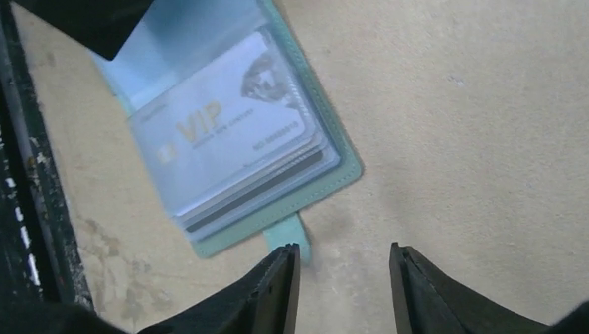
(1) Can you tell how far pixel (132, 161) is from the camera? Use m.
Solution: 0.257 m, roughly.
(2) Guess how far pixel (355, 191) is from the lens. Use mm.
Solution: Depth: 205 mm.
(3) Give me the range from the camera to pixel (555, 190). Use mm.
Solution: Depth: 169 mm.
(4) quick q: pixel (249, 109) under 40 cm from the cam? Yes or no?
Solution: yes
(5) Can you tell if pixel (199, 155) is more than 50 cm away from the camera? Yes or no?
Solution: no
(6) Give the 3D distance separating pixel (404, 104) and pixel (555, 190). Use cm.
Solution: Best guess: 7.4 cm.
